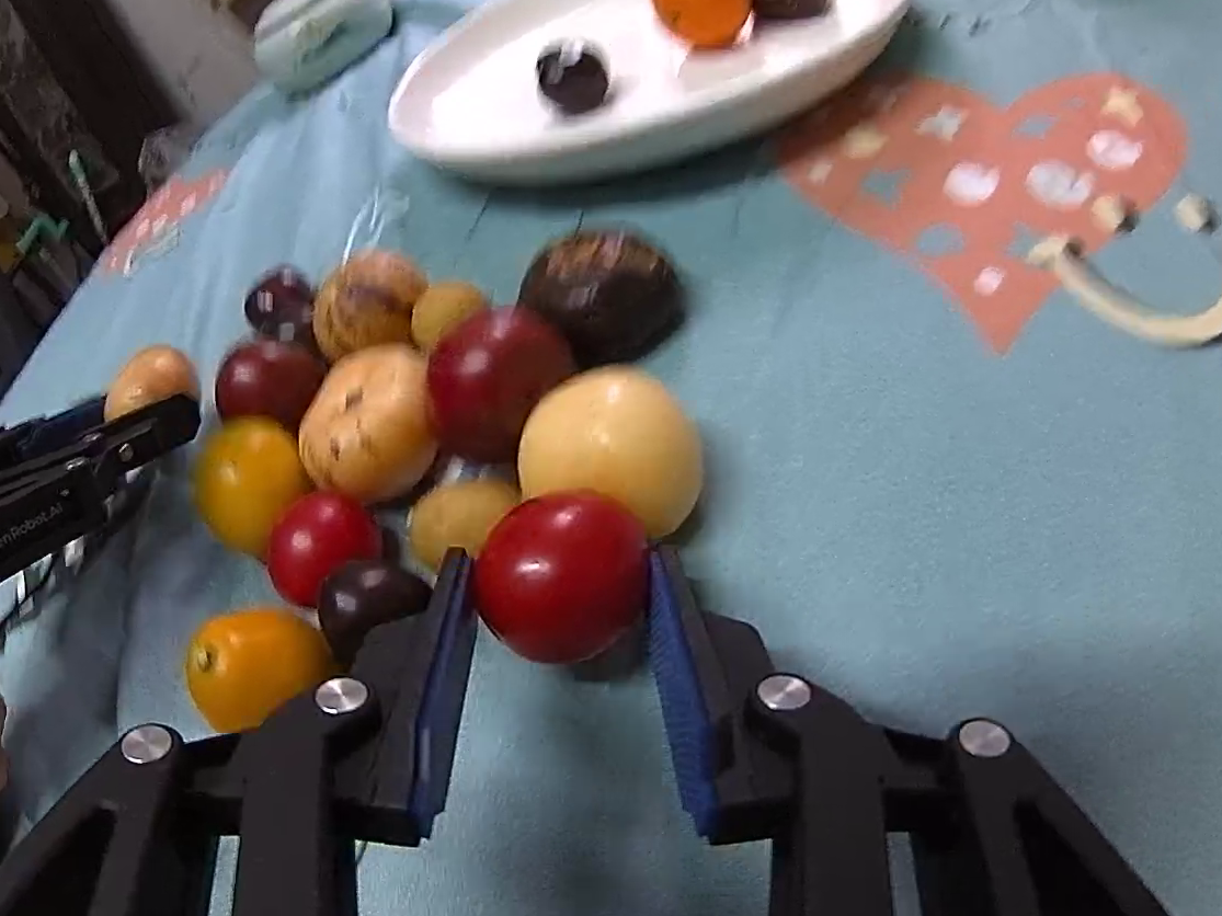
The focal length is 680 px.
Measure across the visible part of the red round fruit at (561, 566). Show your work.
Physical span ~ 3.1 cm
Opposite edges: (561, 492), (561, 664)
Apparent span = 664 - 492 = 172 px
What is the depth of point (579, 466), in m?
0.132
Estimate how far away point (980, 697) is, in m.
0.097
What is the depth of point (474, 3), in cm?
47.3
